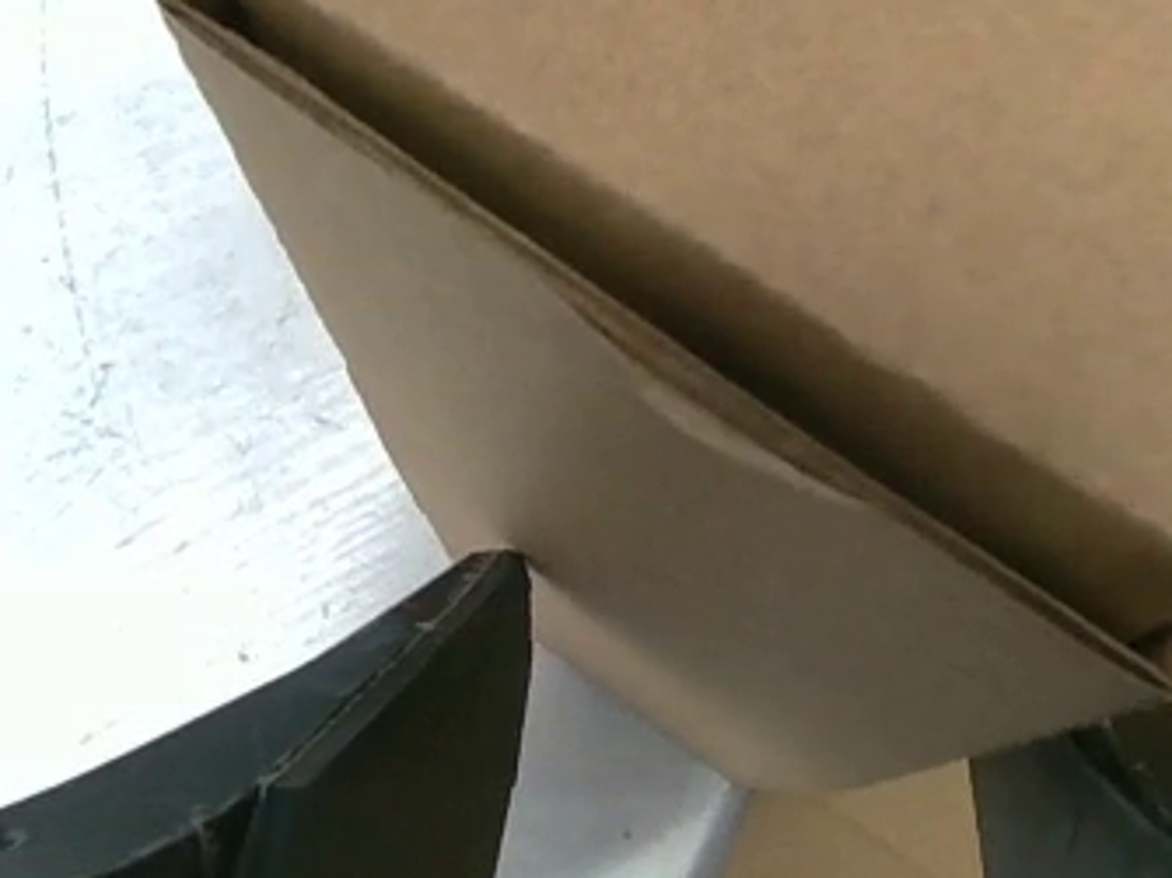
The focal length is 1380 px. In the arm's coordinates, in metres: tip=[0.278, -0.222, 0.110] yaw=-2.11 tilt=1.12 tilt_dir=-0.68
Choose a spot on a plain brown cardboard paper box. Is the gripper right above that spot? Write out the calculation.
Plain brown cardboard paper box: pixel (928, 12)
Going straight down, the gripper lands at: (740, 597)
Error right in the picture: about -0.010 m (measured parallel to the ground, though from here the point appears right of the landing spot)
Error up in the picture: about 0.024 m
Picture right, in the arm's axes = (cos(yaw), sin(yaw)) = (cos(-2.11), sin(-2.11)) = (-0.513, -0.858)
Picture up, in the arm's axes = (-sin(yaw), cos(yaw)) = (0.858, -0.513)
Move = error right * picture right + error up * picture up = -0.010 * (-0.513, -0.858) + 0.024 * (0.858, -0.513) = (0.026, -0.004) m
New position = tip + move = (0.278, -0.222) + (0.026, -0.004) = (0.304, -0.226) m
Distance to move = sqrt(0.026^2 + (-0.004)^2) = 0.026 m
Lined up (within 0.02 m)? 0.026 >= 0.02, so no
